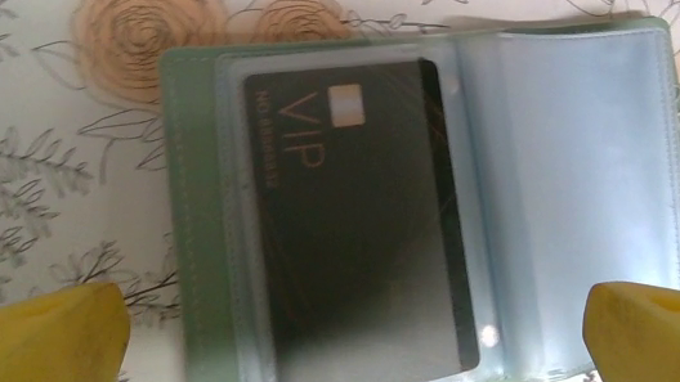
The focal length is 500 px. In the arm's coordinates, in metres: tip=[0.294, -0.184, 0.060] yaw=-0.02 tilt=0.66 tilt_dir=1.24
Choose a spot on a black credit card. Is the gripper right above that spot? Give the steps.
Black credit card: at (370, 301)
Where the gripper would land: (341, 277)
Error right in the image ≈ 0.007 m
Error up in the image ≈ -0.007 m
Image right, in the arm's axes = (cos(yaw), sin(yaw)) = (cos(-0.02), sin(-0.02)) = (1.000, -0.020)
Image up, in the arm's axes = (-sin(yaw), cos(yaw)) = (0.020, 1.000)
Move = error right × image right + error up × image up = 0.007 × (1.000, -0.020) + (-0.007) × (0.020, 1.000) = (0.007, -0.007) m
Goal = tip + move = (0.294, -0.184) + (0.007, -0.007) = (0.301, -0.191) m
Length of the move = √(0.007² + (-0.007)²) = 0.010 m
Lined up (within 0.02 m)? 0.010 < 0.02, so yes
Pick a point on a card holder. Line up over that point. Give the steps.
Card holder: at (568, 160)
Where the gripper would land: (341, 277)
Error right in the image ≈ 0.068 m
Error up in the image ≈ 0.030 m
Image right, in the arm's axes = (cos(yaw), sin(yaw)) = (cos(-0.02), sin(-0.02)) = (1.000, -0.020)
Image up, in the arm's axes = (-sin(yaw), cos(yaw)) = (0.020, 1.000)
Move = error right × image right + error up × image up = 0.068 × (1.000, -0.020) + 0.030 × (0.020, 1.000) = (0.069, 0.029) m
Goal = tip + move = (0.294, -0.184) + (0.069, 0.029) = (0.363, -0.155) m
Length of the move = √(0.069² + 0.029²) = 0.075 m
Lined up already (within 0.02 m)? 0.075 ≥ 0.02, so no
